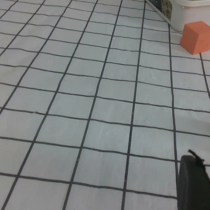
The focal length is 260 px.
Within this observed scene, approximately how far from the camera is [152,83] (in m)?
0.344

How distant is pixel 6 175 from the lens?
235mm

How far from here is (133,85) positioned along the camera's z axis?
0.339m

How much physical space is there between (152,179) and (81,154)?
70 millimetres

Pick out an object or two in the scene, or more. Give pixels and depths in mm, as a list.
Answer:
- orange cube (197, 36): 386 mm
- white box (202, 13): 433 mm
- white tablecloth (62, 102): 308 mm

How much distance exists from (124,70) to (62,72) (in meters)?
0.084

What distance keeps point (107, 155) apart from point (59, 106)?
8.5 centimetres

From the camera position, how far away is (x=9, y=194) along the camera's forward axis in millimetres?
222

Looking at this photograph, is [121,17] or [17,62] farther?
[121,17]

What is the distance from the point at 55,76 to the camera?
0.343 meters

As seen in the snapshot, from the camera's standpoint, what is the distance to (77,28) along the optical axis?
44.2cm

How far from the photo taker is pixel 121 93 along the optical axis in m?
0.325

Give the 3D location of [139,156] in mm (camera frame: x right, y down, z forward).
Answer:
(34, 50, 257)

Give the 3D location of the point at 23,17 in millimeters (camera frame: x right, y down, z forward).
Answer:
(-137, -147, 456)

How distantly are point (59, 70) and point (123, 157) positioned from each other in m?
0.158

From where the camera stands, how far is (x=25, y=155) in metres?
0.250

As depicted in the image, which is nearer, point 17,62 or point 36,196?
point 36,196
